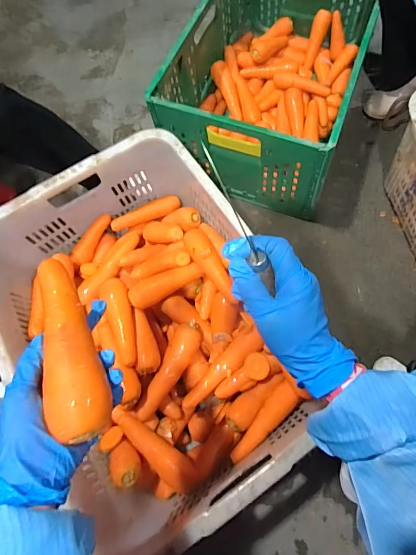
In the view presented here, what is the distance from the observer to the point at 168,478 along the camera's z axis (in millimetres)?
706

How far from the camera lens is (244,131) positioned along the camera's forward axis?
0.699 metres

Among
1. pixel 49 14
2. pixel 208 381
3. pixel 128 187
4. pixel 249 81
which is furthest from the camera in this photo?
pixel 49 14

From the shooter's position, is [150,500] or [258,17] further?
[258,17]

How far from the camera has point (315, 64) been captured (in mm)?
1032

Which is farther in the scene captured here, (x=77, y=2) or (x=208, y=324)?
(x=77, y=2)

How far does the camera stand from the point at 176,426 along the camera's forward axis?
0.774 metres

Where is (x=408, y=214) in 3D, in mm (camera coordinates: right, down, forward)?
(454, -144, 814)

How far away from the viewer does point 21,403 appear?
340 mm

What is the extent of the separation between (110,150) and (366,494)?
25.75 inches

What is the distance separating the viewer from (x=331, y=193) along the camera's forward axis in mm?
936

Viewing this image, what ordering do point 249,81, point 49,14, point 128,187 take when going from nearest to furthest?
point 128,187 < point 249,81 < point 49,14

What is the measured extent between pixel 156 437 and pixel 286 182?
564mm

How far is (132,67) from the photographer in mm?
1173

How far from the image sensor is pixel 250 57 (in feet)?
3.307

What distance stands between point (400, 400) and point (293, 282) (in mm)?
128

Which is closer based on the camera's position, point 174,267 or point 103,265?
point 174,267

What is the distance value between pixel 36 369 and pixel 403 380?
31.9cm

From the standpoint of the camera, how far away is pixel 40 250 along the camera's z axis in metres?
0.823

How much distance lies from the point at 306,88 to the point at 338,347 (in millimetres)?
835

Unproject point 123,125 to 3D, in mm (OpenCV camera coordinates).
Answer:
(-250, -460, 1103)

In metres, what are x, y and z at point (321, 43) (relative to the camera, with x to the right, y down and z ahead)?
(0.339, -0.697, 1.019)

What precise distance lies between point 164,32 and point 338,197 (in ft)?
2.813
